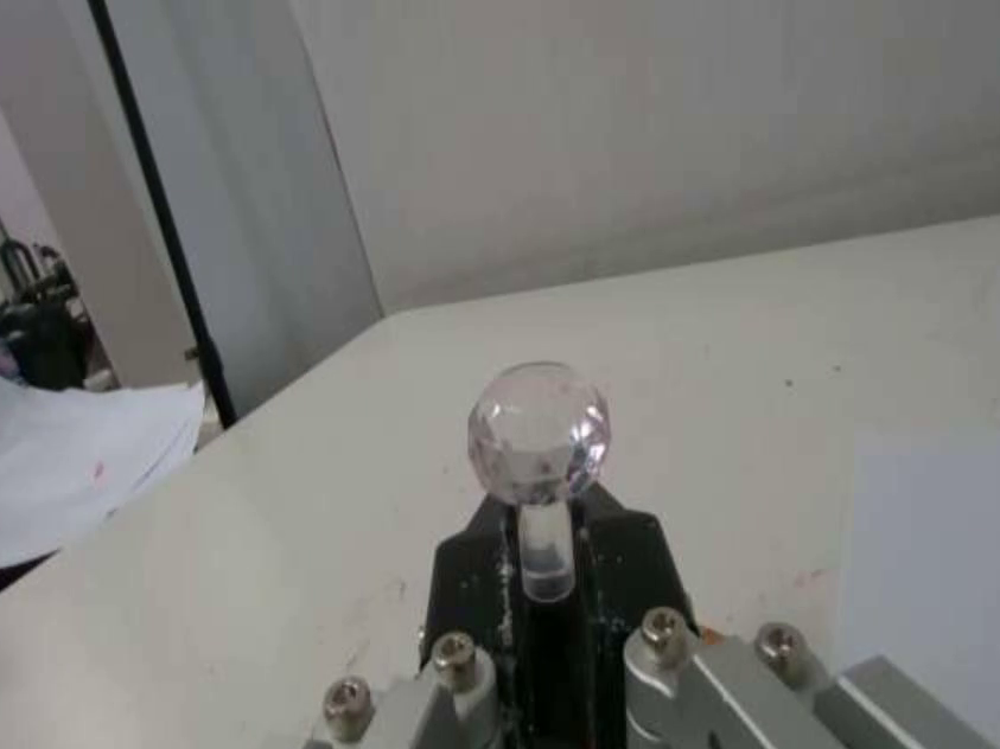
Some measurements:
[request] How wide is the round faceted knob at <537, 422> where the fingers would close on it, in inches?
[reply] 1.0 inches
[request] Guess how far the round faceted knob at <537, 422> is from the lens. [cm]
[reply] 10.6 centimeters
